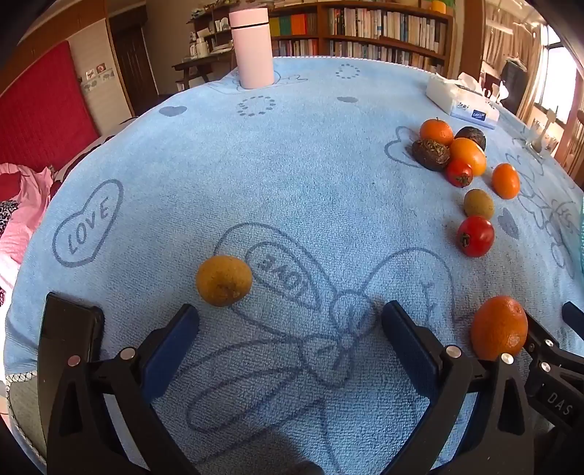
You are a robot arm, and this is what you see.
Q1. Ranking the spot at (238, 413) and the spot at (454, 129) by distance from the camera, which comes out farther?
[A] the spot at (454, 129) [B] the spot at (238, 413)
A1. A

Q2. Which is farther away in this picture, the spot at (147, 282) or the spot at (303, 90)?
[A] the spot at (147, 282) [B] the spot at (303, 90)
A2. B

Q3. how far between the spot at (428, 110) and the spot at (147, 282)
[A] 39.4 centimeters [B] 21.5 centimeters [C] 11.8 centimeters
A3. A

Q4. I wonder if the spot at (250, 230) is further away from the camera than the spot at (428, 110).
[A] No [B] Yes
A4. A

